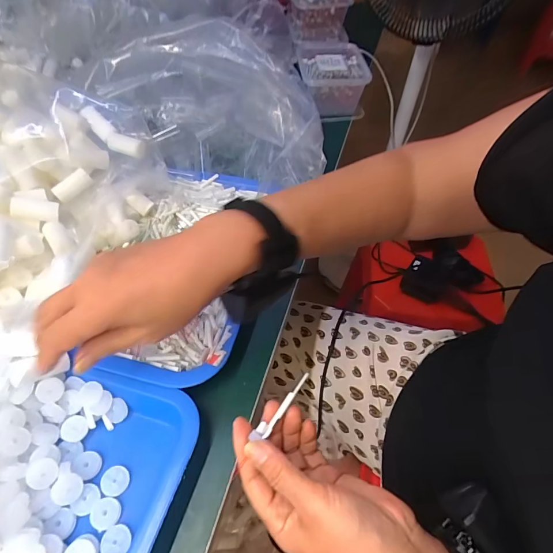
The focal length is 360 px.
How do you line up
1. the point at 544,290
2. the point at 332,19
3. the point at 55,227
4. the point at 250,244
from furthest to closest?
the point at 332,19, the point at 55,227, the point at 544,290, the point at 250,244

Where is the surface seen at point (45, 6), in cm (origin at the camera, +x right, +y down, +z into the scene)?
(-41.3, -48.4, 64.8)

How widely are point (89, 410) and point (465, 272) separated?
69.9 cm

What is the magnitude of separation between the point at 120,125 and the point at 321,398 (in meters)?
0.447

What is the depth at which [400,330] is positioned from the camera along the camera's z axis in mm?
541

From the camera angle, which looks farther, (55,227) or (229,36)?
(229,36)

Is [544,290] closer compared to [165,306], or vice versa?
[165,306]

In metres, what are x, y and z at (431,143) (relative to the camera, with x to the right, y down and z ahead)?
(0.143, -0.123, 0.334)

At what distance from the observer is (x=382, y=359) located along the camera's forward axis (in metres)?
0.508

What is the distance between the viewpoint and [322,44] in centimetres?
67.9

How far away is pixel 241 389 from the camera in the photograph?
0.346m

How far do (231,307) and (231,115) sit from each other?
34.5cm

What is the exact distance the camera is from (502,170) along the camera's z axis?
10.56 inches

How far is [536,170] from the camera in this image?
0.867 ft

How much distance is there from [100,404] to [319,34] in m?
0.748

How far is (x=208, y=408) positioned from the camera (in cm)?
32.7

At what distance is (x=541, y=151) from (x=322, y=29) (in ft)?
2.026

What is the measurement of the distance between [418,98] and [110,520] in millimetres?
1038

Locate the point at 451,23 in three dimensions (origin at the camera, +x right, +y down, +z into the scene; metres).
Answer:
(0.342, -0.493, 0.704)

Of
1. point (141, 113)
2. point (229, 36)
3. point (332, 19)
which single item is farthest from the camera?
point (332, 19)

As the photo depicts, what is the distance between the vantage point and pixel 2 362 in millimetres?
302

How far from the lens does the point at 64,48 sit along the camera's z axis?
67.5cm
